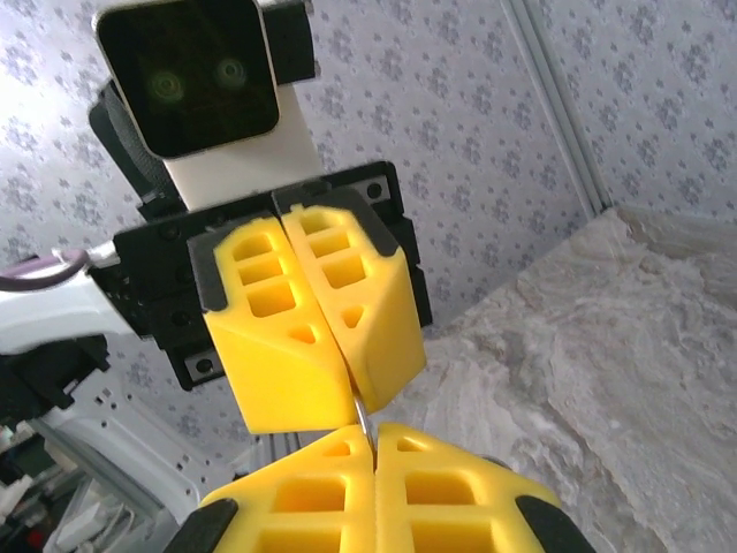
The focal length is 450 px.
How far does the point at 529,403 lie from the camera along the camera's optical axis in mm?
566

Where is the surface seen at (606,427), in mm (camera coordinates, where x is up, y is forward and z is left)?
(-163, 482, -255)

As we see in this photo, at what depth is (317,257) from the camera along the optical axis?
4.74 inches

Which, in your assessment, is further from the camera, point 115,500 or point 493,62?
point 115,500

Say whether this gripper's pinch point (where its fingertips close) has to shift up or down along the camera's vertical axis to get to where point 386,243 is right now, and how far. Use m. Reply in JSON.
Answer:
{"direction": "up", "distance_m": 0.044}

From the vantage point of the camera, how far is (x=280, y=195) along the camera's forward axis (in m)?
0.147

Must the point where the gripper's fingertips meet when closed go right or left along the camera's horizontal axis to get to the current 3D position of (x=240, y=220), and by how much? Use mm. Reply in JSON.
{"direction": "left", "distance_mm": 43}

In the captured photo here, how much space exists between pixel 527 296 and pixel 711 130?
33.8 centimetres

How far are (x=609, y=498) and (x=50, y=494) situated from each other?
1256 mm

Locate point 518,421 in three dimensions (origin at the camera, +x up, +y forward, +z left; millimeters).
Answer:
(-178, 553, -184)

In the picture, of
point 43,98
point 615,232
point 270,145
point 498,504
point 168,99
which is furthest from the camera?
point 615,232

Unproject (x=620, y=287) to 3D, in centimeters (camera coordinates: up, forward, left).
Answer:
(-1.5, 65.0, -36.4)

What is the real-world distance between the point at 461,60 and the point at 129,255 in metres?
0.751

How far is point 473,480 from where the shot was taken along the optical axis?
0.227 feet

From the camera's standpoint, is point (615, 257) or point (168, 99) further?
point (615, 257)

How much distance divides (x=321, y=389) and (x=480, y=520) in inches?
1.63

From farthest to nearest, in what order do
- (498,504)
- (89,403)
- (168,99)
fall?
(89,403)
(168,99)
(498,504)

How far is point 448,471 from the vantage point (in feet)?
0.235

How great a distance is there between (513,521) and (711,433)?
1.601 feet

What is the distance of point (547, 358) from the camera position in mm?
612

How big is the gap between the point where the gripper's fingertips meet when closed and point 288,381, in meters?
0.023

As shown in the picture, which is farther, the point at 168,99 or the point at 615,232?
the point at 615,232

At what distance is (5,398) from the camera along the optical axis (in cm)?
38.6

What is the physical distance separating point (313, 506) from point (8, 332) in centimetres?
39.6

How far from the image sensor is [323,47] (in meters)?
0.700

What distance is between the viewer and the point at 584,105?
782mm

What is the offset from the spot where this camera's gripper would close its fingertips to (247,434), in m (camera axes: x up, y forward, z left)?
(-0.260, 0.745, 0.231)
